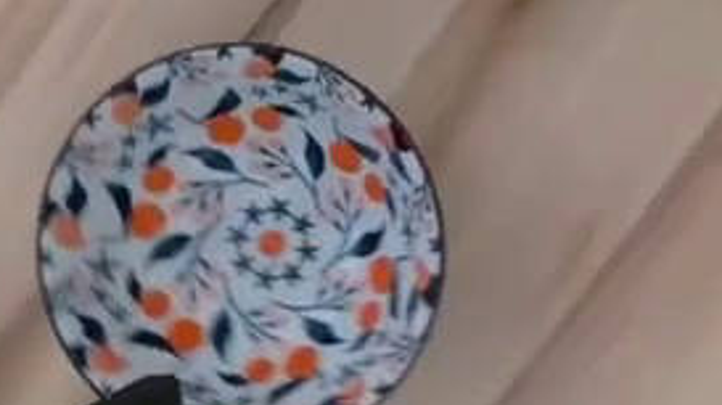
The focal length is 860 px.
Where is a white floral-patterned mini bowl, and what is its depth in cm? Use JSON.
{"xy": [239, 221], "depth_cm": 29.4}
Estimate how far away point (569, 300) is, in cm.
30.1
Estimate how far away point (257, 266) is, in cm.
29.5
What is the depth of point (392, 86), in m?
0.297
